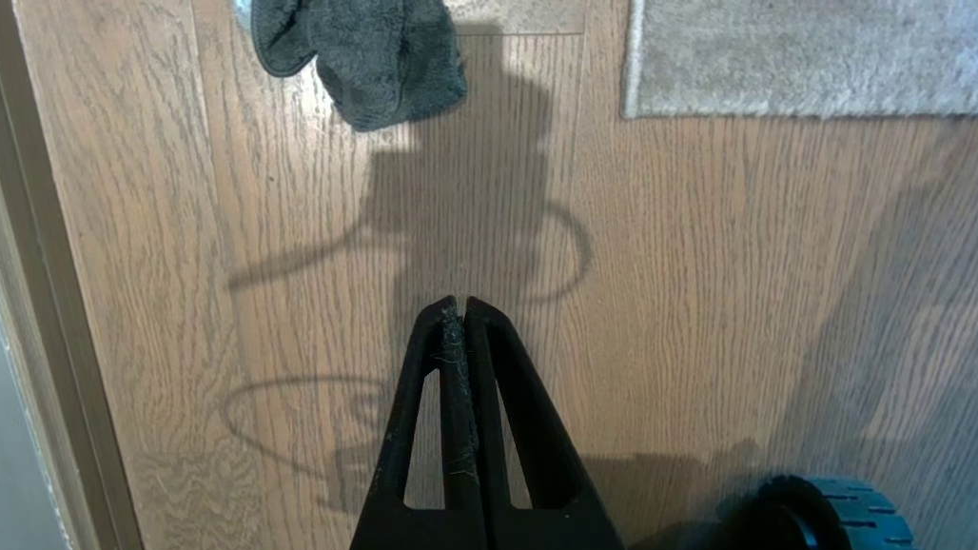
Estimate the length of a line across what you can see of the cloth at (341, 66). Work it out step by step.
Physical span ~ 12.9 cm
Endpoints: (261, 66), (463, 66)
Span in the image = 463 - 261 = 202 px
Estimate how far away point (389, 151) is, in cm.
43.5
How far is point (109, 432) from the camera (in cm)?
52.4
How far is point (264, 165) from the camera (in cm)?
43.9
